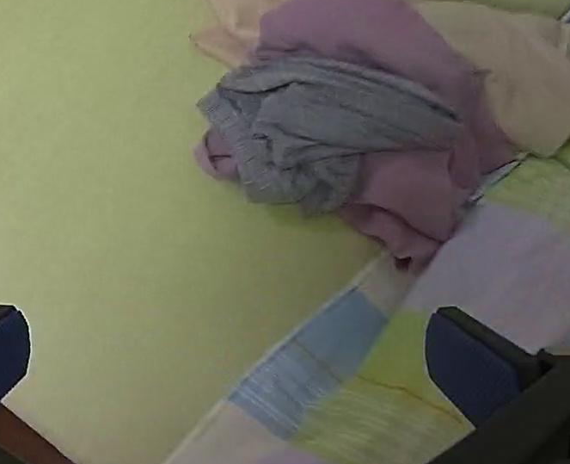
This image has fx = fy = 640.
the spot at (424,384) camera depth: 451 mm.
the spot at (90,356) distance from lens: 501 mm.
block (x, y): Not in view.
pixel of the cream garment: (514,68)
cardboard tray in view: No.
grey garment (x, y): (308,137)
